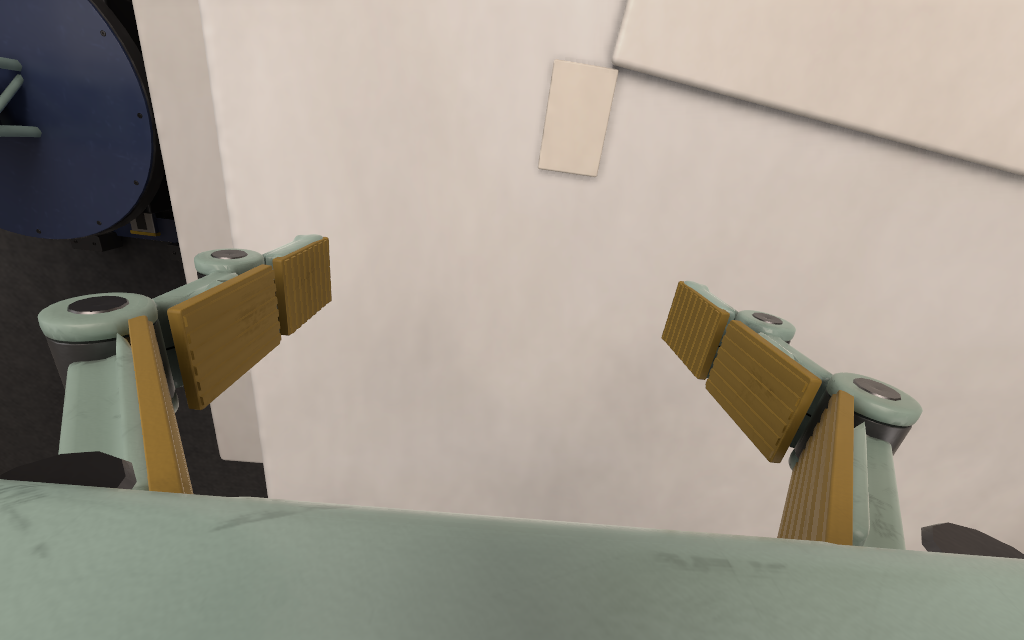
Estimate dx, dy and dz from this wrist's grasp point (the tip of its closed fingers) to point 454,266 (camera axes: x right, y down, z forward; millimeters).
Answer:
(-43, -29, 128)

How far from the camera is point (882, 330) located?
1.189ft

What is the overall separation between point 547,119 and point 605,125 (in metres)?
0.042

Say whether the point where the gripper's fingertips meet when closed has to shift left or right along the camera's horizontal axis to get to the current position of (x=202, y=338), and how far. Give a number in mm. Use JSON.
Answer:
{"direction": "left", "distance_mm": 84}

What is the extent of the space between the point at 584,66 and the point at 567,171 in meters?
0.067

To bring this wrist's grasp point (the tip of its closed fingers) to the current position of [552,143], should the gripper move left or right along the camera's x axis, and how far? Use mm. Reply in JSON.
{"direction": "right", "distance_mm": 33}

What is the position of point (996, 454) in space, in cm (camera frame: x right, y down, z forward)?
(51.1, 14.2, 42.5)

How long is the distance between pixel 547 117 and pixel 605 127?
42mm

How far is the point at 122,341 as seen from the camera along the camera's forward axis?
0.089 m

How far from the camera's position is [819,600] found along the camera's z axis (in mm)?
29

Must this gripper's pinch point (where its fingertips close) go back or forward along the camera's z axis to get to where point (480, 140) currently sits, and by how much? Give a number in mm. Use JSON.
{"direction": "forward", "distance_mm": 91}

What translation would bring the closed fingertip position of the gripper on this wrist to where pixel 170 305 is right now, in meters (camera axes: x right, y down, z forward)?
(-0.093, 0.010, -0.086)

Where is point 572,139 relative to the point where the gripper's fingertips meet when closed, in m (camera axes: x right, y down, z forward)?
(0.047, -0.116, 0.090)

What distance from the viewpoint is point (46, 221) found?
76.3cm

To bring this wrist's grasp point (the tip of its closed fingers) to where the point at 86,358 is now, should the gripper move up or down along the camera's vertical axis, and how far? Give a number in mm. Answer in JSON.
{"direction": "down", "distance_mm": 23}

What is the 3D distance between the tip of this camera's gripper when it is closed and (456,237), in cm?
13.5

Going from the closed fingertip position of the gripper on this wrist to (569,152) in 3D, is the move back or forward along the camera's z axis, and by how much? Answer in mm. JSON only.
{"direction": "forward", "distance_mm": 93}

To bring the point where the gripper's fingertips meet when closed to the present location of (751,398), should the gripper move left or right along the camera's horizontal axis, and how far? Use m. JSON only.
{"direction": "right", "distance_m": 0.087}

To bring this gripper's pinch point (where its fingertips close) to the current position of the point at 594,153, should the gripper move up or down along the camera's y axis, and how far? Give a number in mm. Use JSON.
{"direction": "up", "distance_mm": 107}

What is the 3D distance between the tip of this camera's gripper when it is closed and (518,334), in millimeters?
157
